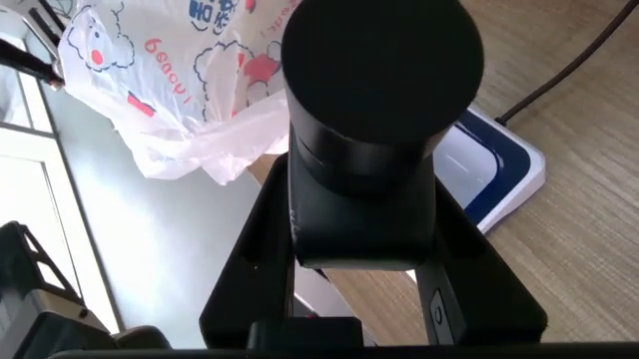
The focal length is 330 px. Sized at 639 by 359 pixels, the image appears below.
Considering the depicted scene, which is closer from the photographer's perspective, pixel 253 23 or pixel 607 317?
pixel 607 317

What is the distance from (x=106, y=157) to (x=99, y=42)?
6.886 feet

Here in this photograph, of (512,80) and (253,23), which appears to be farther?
(253,23)

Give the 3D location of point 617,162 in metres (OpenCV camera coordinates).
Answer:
(0.181, -0.010, 0.201)

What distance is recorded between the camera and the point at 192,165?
259 mm

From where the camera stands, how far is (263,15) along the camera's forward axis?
393 mm

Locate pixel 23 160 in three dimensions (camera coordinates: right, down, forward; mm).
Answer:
(-2219, -141, 2401)

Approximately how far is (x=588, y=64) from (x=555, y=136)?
0.165 ft

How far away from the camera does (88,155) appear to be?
2.18 meters

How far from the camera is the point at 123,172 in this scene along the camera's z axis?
1891 millimetres

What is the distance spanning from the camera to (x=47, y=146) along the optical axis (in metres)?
2.46

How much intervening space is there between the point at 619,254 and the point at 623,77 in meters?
0.11

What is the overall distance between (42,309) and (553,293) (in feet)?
2.00

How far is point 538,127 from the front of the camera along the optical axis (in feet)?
0.75

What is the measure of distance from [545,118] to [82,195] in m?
2.62

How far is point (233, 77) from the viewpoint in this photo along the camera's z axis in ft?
1.27

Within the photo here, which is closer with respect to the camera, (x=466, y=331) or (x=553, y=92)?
(x=466, y=331)

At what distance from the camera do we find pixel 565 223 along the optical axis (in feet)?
0.70

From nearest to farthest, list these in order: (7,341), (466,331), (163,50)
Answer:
(466,331)
(163,50)
(7,341)

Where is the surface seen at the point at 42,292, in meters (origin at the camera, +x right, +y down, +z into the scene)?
(-0.415, 0.169, 0.480)

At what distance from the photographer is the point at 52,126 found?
2.57 m

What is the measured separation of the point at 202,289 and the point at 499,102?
144.3 centimetres

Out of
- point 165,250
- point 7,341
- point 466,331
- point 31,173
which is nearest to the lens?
point 466,331
